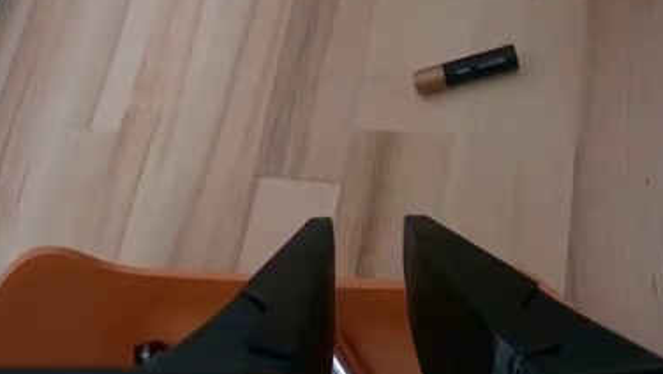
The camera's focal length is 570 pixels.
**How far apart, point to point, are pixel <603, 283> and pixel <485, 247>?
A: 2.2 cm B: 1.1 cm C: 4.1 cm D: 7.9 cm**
C: 4.1 cm

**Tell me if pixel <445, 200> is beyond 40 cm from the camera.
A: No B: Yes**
A: No

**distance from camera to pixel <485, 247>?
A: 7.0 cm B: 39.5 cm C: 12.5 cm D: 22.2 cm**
D: 22.2 cm

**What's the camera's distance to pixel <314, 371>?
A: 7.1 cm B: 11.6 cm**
A: 7.1 cm

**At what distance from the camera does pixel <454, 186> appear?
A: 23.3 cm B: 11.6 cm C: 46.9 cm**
A: 23.3 cm

